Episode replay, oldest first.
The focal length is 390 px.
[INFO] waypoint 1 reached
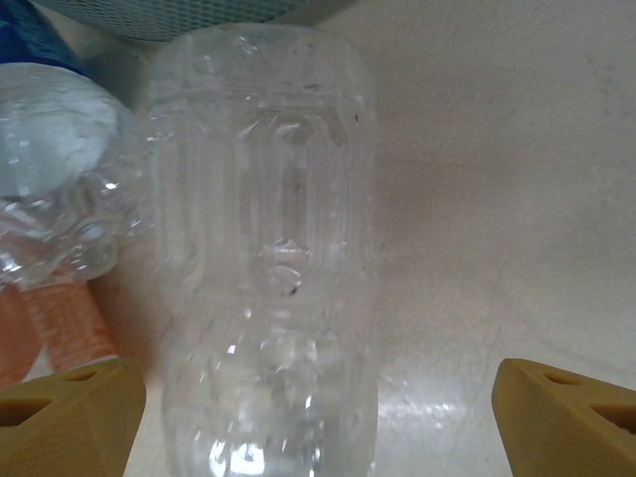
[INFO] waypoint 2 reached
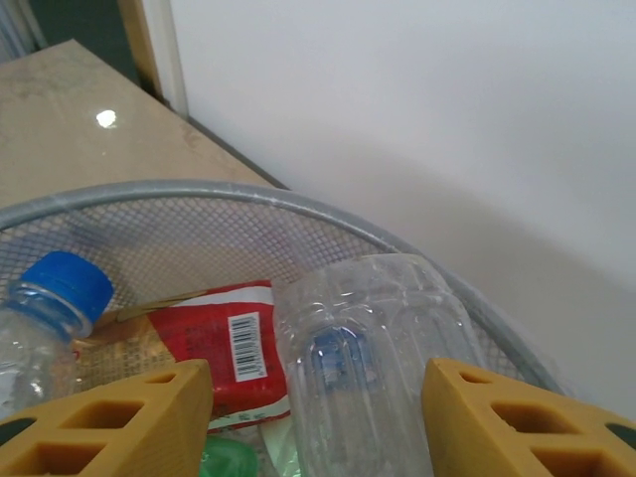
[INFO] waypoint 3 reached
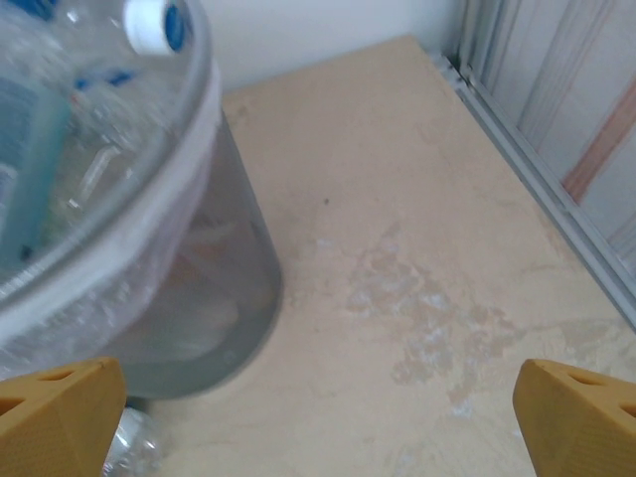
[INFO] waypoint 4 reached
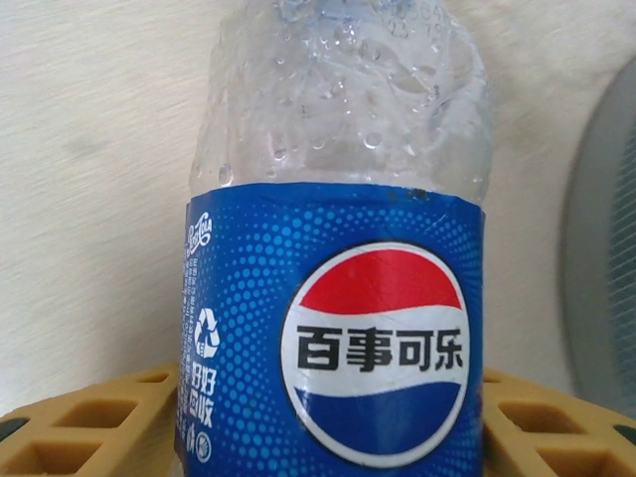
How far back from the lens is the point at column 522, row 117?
It's 5.3 inches away.
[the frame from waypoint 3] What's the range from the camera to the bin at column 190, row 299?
I'd say 9.5 inches.
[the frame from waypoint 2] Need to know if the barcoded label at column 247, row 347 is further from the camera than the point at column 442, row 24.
nope
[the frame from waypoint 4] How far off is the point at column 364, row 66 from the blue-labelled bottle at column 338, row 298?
It comes to 1.6 inches.
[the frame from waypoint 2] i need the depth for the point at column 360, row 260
Its depth is about 6.2 inches.
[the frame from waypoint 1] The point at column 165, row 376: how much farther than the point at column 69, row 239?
I'd say 2.0 inches.
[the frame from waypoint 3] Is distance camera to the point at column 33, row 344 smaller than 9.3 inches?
yep
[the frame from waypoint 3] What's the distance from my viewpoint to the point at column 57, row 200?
The point at column 57, row 200 sits about 6.9 inches away.
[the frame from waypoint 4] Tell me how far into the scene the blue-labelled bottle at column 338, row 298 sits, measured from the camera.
Roughly 2.1 inches.
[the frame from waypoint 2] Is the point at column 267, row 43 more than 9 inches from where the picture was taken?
yep
